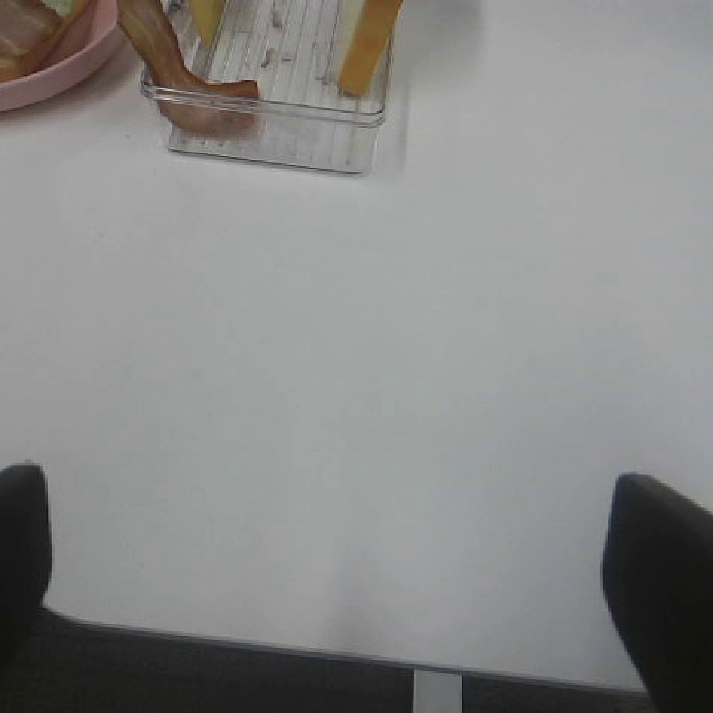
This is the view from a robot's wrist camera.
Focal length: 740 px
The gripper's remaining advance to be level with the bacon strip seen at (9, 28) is 371 millimetres.
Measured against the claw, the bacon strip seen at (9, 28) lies left.
